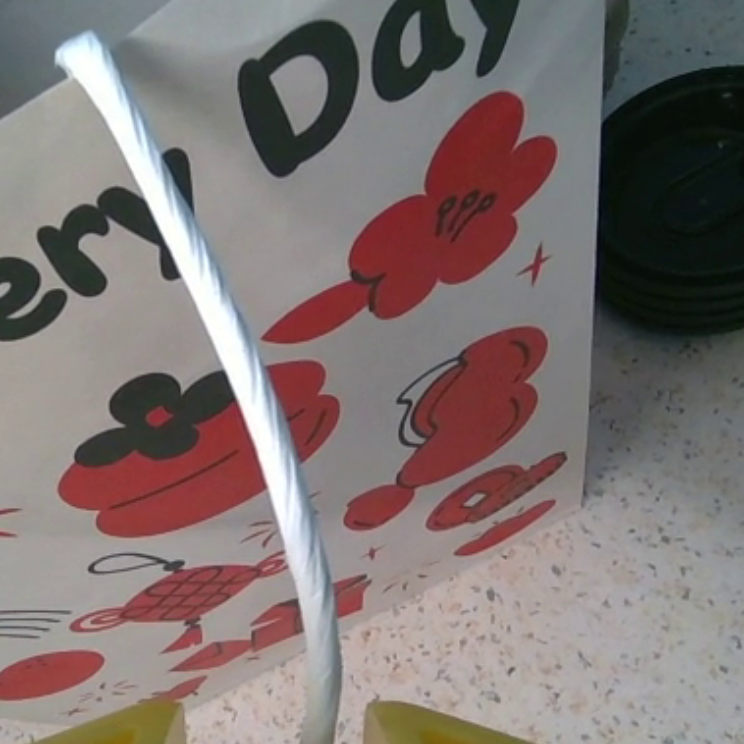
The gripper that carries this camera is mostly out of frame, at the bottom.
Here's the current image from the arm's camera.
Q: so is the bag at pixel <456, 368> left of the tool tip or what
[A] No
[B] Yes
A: A
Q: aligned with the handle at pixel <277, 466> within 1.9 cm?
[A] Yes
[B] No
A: B
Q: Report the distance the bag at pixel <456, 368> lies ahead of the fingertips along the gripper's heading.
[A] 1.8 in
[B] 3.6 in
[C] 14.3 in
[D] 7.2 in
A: B
